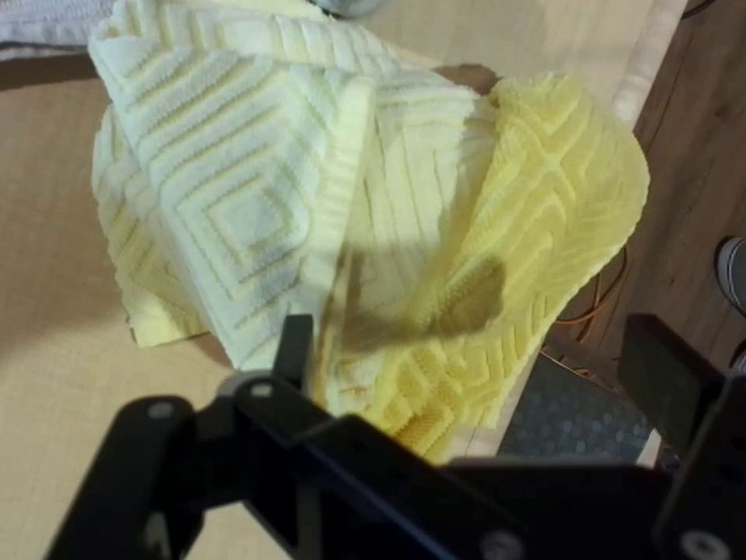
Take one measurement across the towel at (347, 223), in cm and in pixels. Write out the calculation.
True size ≈ 22.7 cm
Opposite edges: (94, 151), (577, 290)
Size in pixels = sqrt((577 - 94)^2 + (290 - 151)^2) = 503 px
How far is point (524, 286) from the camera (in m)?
0.212
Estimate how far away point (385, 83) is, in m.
0.225
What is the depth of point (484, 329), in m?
0.209
